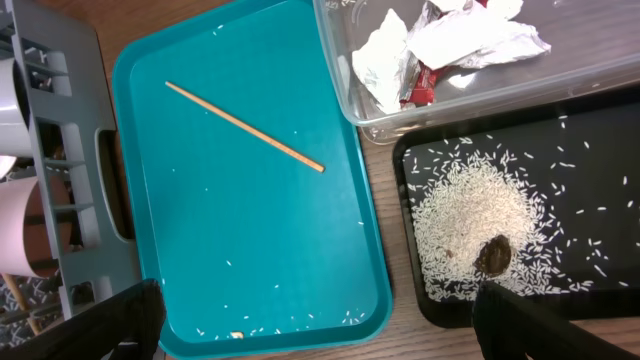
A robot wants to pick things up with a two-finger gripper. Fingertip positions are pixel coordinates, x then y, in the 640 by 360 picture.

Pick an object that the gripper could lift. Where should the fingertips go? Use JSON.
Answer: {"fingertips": [[468, 254], [523, 259]]}

